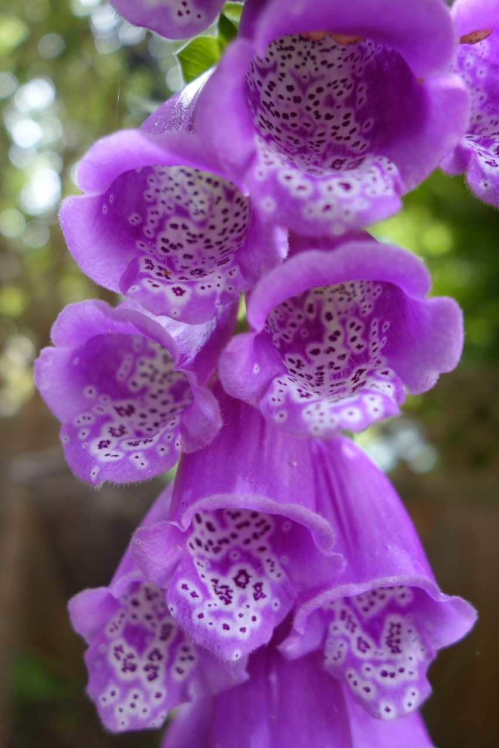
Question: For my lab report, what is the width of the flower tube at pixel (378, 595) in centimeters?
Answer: 2.6 centimeters

